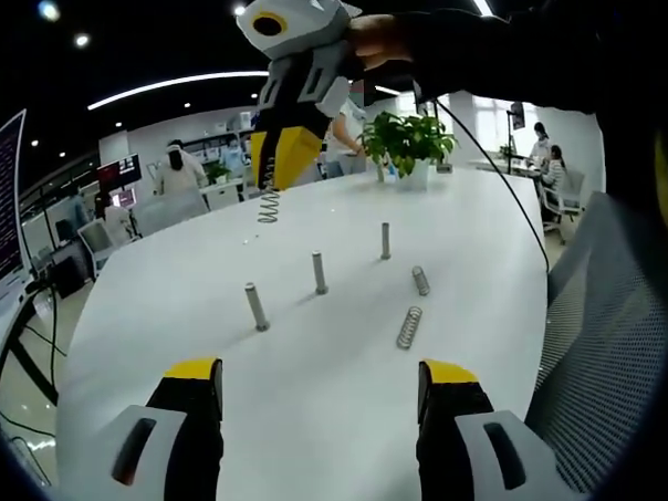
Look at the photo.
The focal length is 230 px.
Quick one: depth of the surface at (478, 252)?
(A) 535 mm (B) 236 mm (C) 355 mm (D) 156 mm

(C) 355 mm

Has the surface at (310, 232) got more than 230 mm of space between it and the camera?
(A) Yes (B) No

(A) Yes

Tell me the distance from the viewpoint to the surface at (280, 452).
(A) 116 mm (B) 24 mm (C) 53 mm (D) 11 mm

(A) 116 mm

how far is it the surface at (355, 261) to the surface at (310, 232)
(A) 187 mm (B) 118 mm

(A) 187 mm

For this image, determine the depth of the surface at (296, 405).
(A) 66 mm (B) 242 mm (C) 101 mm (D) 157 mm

(D) 157 mm

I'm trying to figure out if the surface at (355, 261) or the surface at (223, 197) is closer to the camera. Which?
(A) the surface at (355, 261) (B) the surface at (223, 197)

(A) the surface at (355, 261)

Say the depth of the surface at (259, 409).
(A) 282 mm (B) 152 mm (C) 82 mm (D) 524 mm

(B) 152 mm

